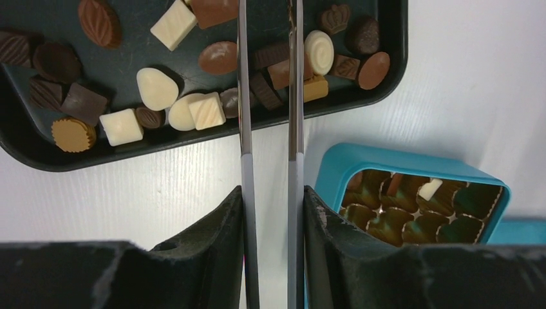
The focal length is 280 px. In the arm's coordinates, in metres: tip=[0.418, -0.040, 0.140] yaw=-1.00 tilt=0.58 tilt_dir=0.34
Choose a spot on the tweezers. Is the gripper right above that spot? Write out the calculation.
Tweezers: at (294, 291)
Where the gripper would land: (255, 134)
Error right in the picture: about 0.002 m
Error up in the picture: about -0.024 m
Picture right, in the arm's axes = (cos(yaw), sin(yaw)) = (cos(-1.00), sin(-1.00)) = (0.540, -0.841)
Picture up, in the arm's axes = (-sin(yaw), cos(yaw)) = (0.841, 0.540)
Move = error right * picture right + error up * picture up = 0.002 * (0.540, -0.841) + (-0.024) * (0.841, 0.540) = (-0.019, -0.015) m
Target = tip + move = (0.418, -0.040) + (-0.019, -0.015) = (0.399, -0.055) m
Distance to move = sqrt((-0.019)^2 + (-0.015)^2) = 0.024 m
Lined up (within 0.02 m)? 0.024 >= 0.02, so no
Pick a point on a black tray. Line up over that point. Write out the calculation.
Black tray: at (44, 16)
Where the gripper would land: (255, 134)
Error right in the picture: about -0.157 m
Error up in the picture: about 0.101 m
Picture right, in the arm's axes = (cos(yaw), sin(yaw)) = (cos(-1.00), sin(-1.00)) = (0.540, -0.841)
Picture up, in the arm's axes = (-sin(yaw), cos(yaw)) = (0.841, 0.540)
Move = error right * picture right + error up * picture up = -0.157 * (0.540, -0.841) + 0.101 * (0.841, 0.540) = (0.000, 0.187) m
Target = tip + move = (0.418, -0.040) + (0.000, 0.187) = (0.418, 0.147) m
Distance to move = sqrt(0.000^2 + 0.187^2) = 0.187 m
Already lined up (within 0.02 m)? 0.187 >= 0.02, so no
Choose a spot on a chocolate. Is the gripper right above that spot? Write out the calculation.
Chocolate: at (99, 22)
Where the gripper would land: (255, 134)
Error right in the picture: about -0.114 m
Error up in the picture: about 0.096 m
Picture right, in the arm's axes = (cos(yaw), sin(yaw)) = (cos(-1.00), sin(-1.00)) = (0.540, -0.841)
Picture up, in the arm's axes = (-sin(yaw), cos(yaw)) = (0.841, 0.540)
Move = error right * picture right + error up * picture up = -0.114 * (0.540, -0.841) + 0.096 * (0.841, 0.540) = (0.019, 0.148) m
Target = tip + move = (0.418, -0.040) + (0.019, 0.148) = (0.437, 0.108) m
Distance to move = sqrt(0.019^2 + 0.148^2) = 0.149 m
Lined up (within 0.02 m)? 0.149 >= 0.02, so no
